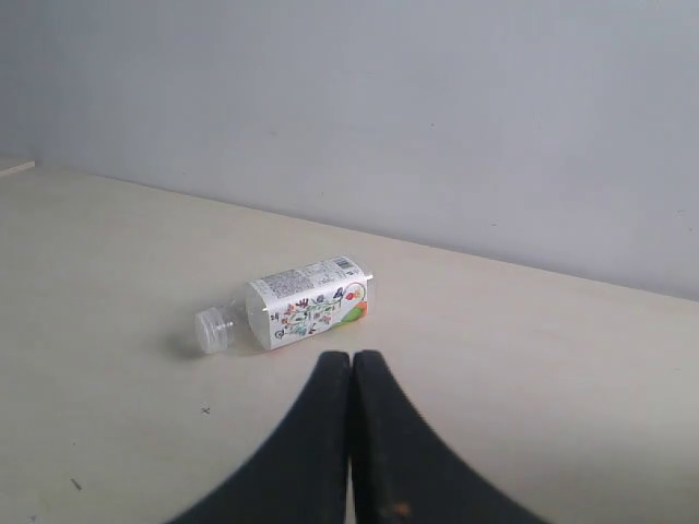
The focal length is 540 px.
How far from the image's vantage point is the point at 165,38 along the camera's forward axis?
78.9 cm

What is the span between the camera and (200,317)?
50.8 cm

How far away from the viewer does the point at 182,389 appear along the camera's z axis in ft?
1.595

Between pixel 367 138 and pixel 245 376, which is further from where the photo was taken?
pixel 367 138

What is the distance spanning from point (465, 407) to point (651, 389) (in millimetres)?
176

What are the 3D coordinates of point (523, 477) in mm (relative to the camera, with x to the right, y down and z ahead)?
(132, 178, 407)

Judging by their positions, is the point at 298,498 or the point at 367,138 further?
the point at 367,138

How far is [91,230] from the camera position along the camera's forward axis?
30.38 inches

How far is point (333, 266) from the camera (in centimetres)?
56.4

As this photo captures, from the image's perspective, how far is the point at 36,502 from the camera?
0.381 metres

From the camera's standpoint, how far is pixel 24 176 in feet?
3.148

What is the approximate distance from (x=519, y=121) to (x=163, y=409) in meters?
0.486

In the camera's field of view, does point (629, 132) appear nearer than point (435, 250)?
Yes

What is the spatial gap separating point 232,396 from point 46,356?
0.195m

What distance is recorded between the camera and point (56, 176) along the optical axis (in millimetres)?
963

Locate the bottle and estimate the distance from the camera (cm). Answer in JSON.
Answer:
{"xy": [297, 308], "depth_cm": 52.0}

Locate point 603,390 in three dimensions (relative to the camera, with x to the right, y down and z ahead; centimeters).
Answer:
(23.2, 13.6, 49.4)

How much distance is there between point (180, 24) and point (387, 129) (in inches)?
13.16
